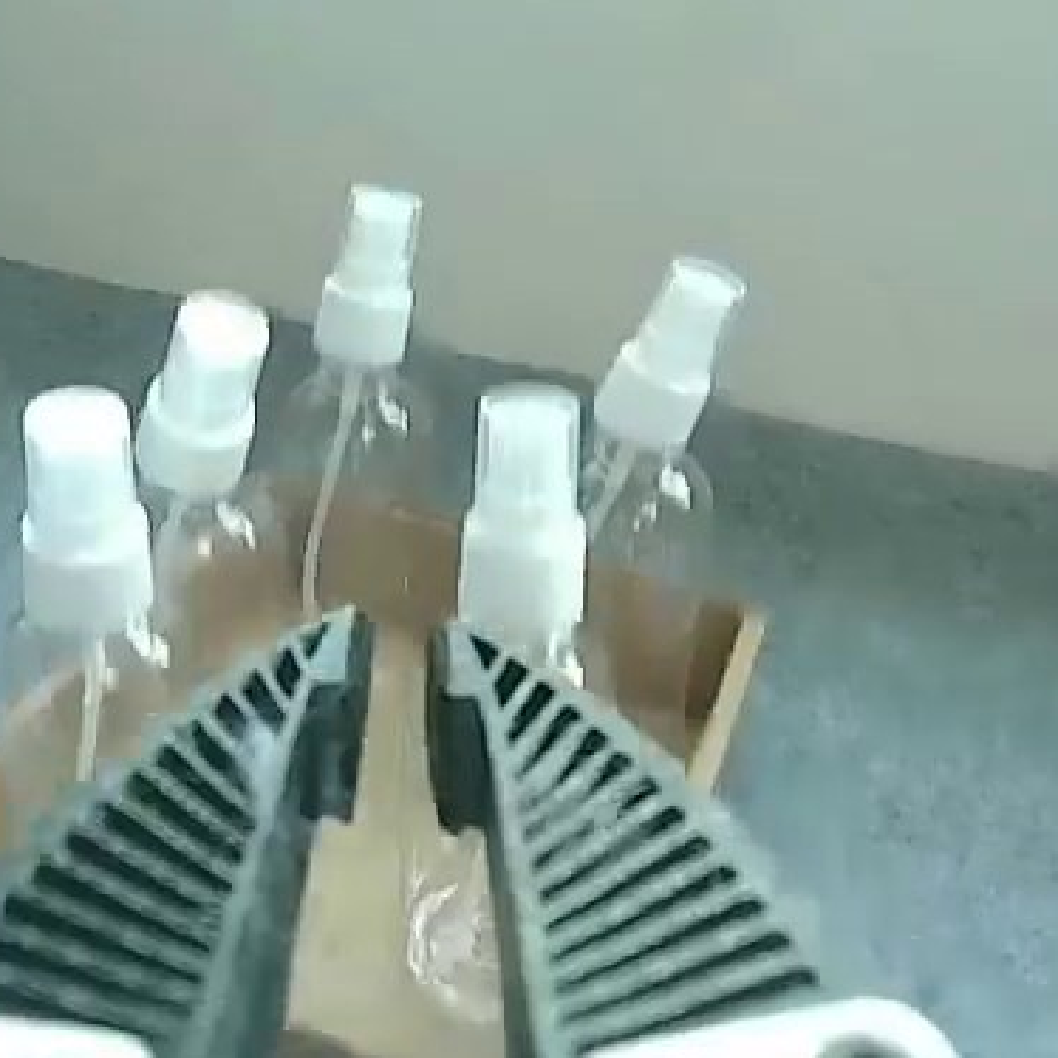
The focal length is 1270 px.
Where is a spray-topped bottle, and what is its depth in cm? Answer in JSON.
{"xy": [349, 445], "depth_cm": 31.8}
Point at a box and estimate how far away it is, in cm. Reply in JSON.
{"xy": [360, 1016], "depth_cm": 27.0}
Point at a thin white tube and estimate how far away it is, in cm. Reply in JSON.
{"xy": [349, 388], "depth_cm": 31.2}
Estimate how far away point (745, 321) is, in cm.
49.4
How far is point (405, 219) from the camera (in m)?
0.30
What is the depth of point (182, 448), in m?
0.25
